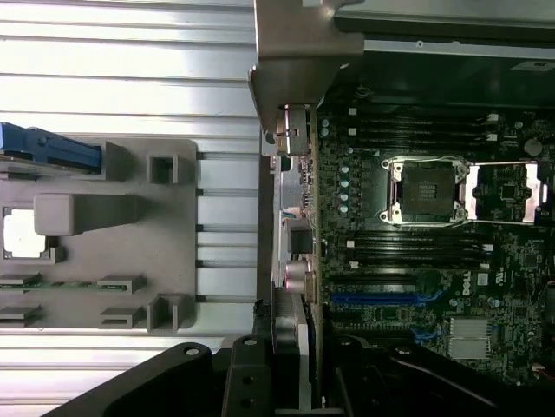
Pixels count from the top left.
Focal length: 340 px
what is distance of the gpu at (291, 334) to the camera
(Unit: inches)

4.5 inches

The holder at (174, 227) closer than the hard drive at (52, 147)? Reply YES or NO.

NO

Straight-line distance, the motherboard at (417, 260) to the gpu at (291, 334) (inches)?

11.5 inches

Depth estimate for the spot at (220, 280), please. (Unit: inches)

15.1 inches

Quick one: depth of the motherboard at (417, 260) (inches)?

14.4 inches

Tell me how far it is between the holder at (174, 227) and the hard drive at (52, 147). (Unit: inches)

5.8 inches

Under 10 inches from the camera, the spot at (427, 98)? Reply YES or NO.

NO

